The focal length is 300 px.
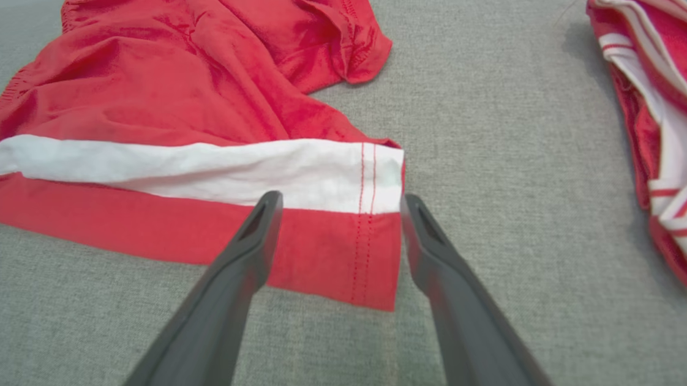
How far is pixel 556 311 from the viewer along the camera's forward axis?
0.402 feet

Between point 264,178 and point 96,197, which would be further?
point 96,197

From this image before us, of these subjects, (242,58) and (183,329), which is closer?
(183,329)

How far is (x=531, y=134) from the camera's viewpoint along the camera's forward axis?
15.8cm

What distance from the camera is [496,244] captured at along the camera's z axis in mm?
136

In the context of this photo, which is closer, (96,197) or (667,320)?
(667,320)

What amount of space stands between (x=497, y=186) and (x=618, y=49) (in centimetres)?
10.7

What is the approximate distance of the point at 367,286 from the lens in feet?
0.402

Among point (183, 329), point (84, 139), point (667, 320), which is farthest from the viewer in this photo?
point (84, 139)

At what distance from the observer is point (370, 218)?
12.3cm

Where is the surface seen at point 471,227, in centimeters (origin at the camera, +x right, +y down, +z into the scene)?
(6.0, 1.6, 13.9)

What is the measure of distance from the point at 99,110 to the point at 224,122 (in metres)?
0.074

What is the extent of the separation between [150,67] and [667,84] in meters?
0.291

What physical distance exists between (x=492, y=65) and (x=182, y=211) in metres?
0.197

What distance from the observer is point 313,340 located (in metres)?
0.128

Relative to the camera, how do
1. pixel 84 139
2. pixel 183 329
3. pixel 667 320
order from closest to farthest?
pixel 183 329
pixel 667 320
pixel 84 139

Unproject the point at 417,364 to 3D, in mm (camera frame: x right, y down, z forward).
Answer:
(30, 69, 120)

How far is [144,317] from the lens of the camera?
0.457 feet

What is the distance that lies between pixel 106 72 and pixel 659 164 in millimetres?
320

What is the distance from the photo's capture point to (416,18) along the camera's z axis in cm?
21.2

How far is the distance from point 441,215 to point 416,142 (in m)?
0.043

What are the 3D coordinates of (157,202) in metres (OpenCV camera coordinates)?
(-0.093, 0.004, 0.148)

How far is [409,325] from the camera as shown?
0.414 feet
